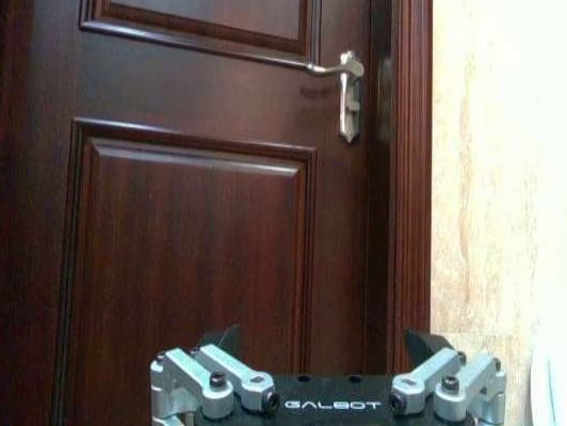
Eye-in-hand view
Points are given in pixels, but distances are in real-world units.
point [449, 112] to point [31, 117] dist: 30 inches
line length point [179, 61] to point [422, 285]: 22 inches
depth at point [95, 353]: 25 inches
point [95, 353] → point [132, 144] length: 11 inches
